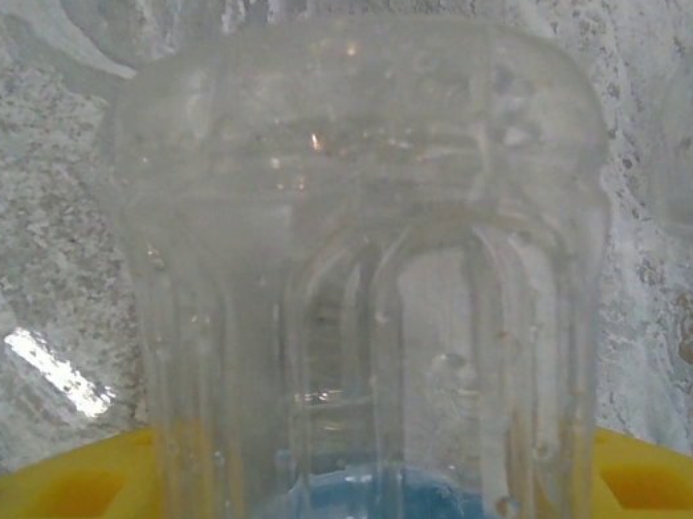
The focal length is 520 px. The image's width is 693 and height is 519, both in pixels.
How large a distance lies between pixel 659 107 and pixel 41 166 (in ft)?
0.455

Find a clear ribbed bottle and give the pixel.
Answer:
(366, 261)

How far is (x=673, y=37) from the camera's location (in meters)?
0.124

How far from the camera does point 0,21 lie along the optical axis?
0.320 ft

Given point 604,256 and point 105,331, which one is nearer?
point 105,331

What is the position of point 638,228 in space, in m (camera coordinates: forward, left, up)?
(0.125, -0.071, 0.008)

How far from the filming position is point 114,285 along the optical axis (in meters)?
0.104

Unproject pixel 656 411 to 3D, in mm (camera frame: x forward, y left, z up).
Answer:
(128, -77, -38)

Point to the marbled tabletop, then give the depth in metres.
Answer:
(43, 193), 0.100 metres

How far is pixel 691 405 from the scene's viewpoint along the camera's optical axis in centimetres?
13.0

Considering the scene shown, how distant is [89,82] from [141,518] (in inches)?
3.14

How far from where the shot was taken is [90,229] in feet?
0.335

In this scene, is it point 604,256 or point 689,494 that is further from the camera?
point 604,256

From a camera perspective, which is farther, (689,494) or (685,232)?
(685,232)

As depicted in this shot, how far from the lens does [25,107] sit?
99 millimetres

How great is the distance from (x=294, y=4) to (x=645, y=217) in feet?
0.315

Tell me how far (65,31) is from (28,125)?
2.0 centimetres

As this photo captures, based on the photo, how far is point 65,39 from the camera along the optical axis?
100mm

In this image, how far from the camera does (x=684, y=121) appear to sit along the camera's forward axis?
0.126m
